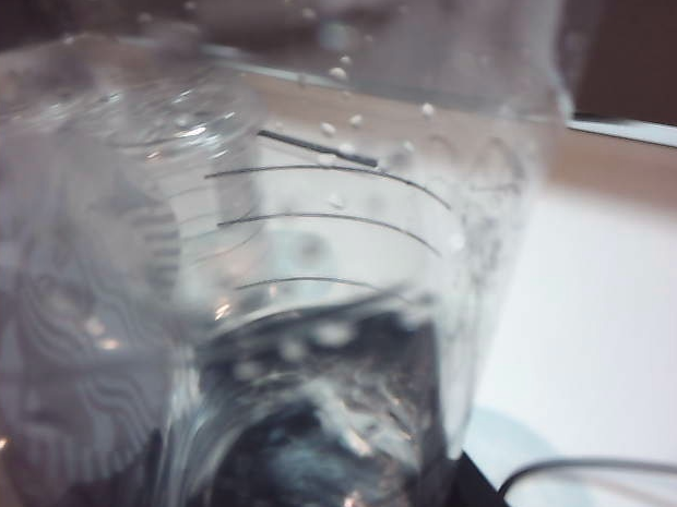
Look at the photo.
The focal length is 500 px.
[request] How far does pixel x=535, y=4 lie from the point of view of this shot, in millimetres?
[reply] 393mm.
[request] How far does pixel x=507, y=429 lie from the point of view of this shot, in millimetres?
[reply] 218mm.
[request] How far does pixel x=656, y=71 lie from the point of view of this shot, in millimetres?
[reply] 357mm.
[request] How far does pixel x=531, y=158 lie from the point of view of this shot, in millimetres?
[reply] 400mm.
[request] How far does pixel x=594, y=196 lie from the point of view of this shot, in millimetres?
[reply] 356mm.
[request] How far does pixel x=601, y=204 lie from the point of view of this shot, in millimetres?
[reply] 347mm.
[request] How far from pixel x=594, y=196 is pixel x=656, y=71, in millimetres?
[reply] 103mm.
